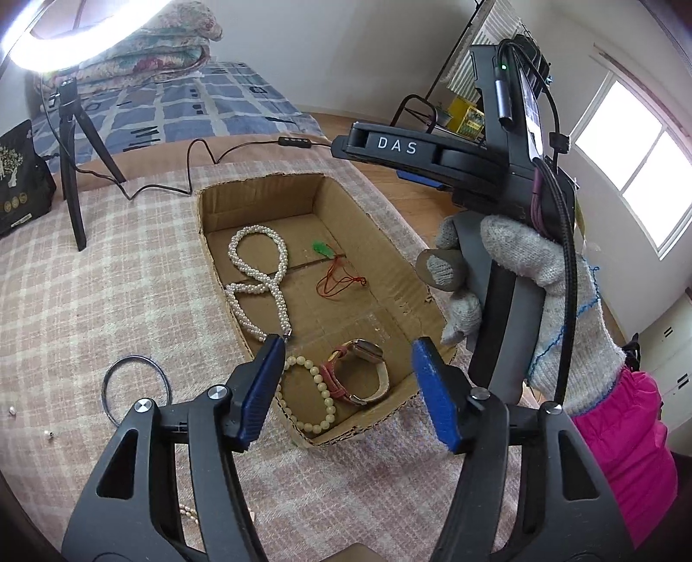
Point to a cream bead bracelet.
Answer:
(309, 396)

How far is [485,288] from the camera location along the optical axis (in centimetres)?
14.2

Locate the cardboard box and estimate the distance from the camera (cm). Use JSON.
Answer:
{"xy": [381, 242], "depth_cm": 28.7}

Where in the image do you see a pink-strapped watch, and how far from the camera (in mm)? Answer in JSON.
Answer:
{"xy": [359, 372], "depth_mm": 234}

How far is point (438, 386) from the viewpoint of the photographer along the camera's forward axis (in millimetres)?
84

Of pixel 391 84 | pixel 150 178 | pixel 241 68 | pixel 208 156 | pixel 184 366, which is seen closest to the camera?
pixel 184 366

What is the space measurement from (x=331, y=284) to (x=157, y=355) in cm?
19.5

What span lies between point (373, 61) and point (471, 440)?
1.98 metres

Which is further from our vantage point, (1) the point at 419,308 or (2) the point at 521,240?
(1) the point at 419,308

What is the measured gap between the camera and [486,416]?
0.208 ft

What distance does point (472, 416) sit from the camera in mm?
68

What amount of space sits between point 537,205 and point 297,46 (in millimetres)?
1648

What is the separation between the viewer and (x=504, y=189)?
0.343 feet

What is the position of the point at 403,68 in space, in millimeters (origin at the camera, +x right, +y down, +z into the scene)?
(416, -1497, 1502)

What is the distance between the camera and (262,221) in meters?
0.31

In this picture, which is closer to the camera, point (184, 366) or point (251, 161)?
point (184, 366)

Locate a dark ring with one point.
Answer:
(136, 389)

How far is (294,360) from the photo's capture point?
0.22 meters

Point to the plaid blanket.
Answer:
(87, 268)

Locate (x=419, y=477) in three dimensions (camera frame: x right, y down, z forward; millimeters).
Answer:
(68, 193, 190)

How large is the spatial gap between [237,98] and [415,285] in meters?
0.76

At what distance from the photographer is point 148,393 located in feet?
0.52
